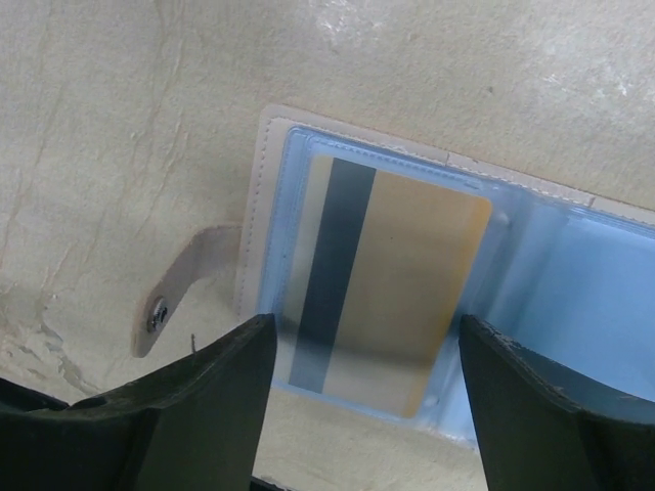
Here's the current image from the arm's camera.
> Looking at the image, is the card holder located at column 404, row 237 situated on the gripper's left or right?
right
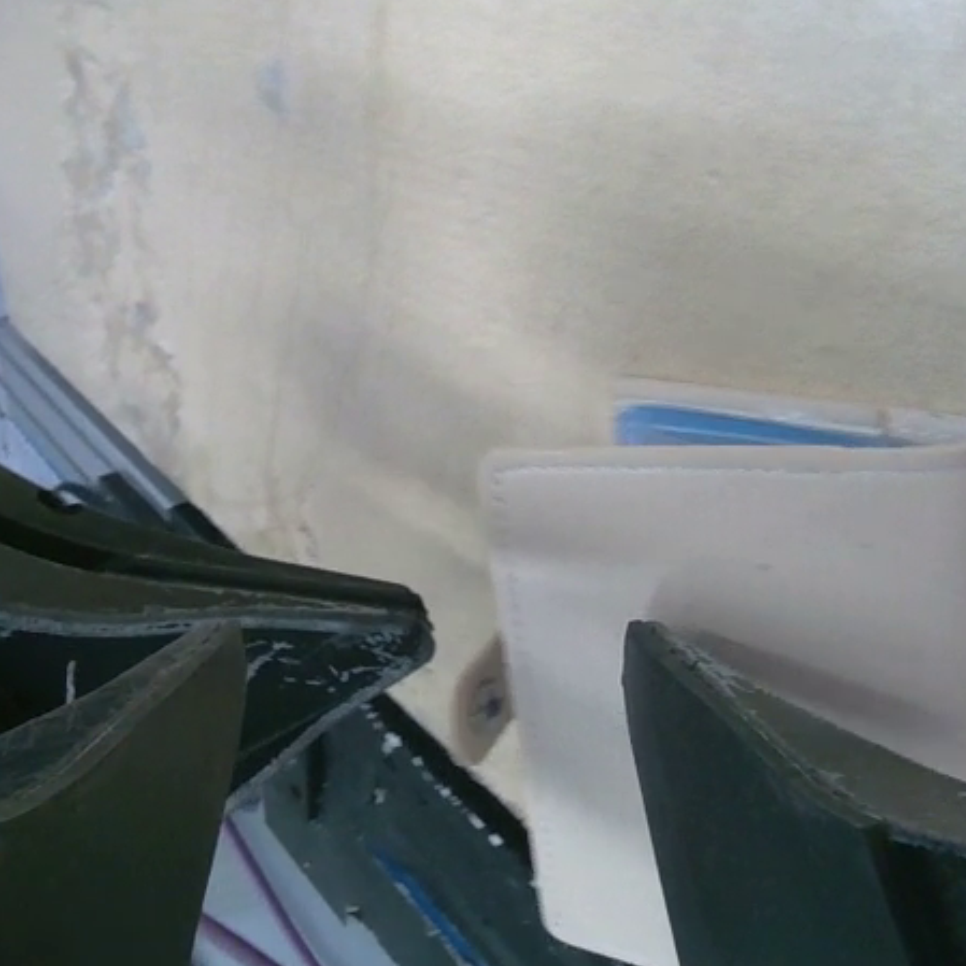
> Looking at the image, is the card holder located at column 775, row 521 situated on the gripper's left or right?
right
